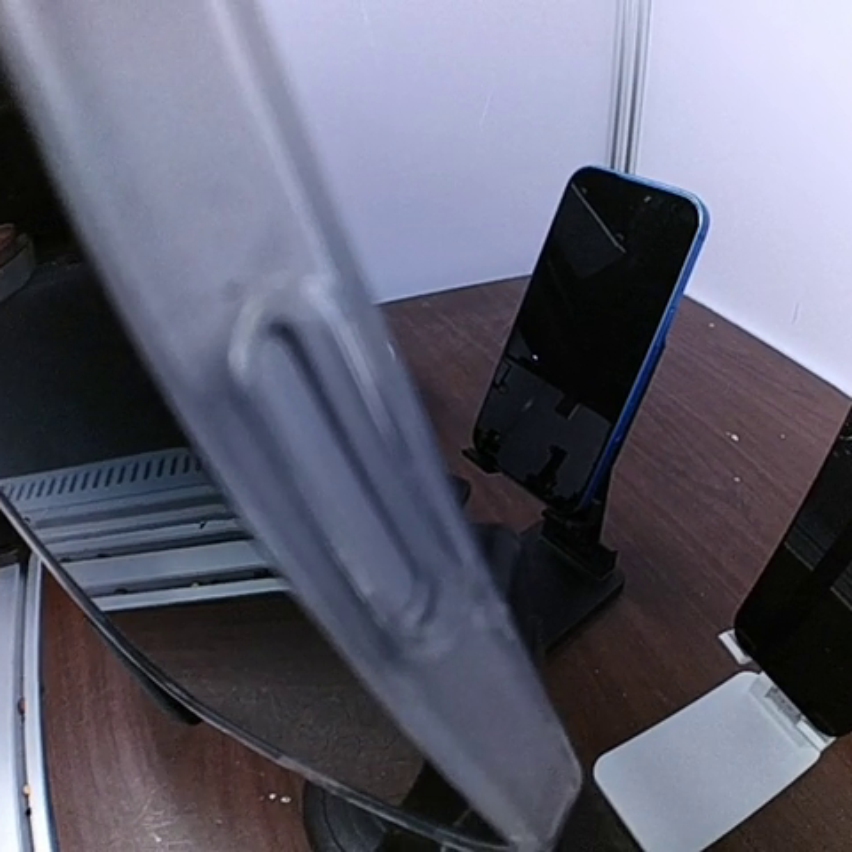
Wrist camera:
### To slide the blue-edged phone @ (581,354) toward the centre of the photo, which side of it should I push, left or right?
Right

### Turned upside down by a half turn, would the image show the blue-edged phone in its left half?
Yes

